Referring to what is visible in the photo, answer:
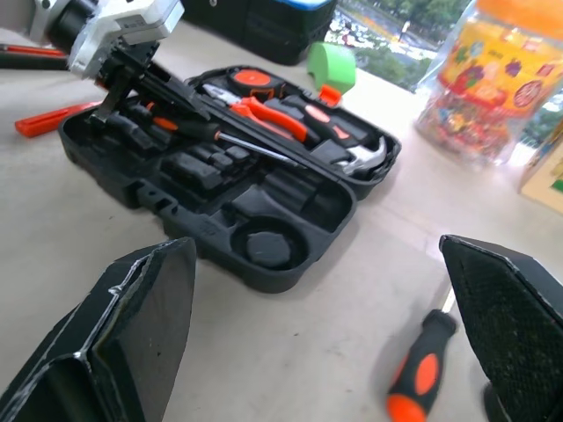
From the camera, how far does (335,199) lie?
12.59 inches

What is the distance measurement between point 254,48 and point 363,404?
21.03 inches

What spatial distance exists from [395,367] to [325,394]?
0.180ft

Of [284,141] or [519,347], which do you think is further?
[284,141]

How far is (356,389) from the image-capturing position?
8.27 inches

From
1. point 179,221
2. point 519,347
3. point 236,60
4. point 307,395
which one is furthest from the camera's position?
point 236,60

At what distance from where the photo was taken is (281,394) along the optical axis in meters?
0.199

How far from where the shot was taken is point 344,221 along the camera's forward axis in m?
0.285

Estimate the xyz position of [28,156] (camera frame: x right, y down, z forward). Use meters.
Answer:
(-0.208, -0.049, 0.288)

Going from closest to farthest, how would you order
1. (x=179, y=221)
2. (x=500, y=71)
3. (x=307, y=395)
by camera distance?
(x=307, y=395) < (x=179, y=221) < (x=500, y=71)

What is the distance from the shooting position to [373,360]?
0.745 ft

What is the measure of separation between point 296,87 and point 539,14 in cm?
28.5

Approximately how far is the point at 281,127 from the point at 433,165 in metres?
0.207

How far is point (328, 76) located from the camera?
1.645ft

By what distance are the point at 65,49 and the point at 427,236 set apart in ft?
1.161

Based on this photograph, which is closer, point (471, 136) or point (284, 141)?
point (284, 141)

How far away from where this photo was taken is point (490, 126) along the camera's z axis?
0.451 m

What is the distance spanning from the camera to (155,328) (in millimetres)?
70

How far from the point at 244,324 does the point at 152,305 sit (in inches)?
6.51

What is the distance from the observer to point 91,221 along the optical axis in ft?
0.838

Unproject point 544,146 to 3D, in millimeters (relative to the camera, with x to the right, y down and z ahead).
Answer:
(361, -91, 458)

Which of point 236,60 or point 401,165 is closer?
point 401,165

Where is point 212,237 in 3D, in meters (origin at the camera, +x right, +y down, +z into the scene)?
(-0.045, 0.017, 0.244)
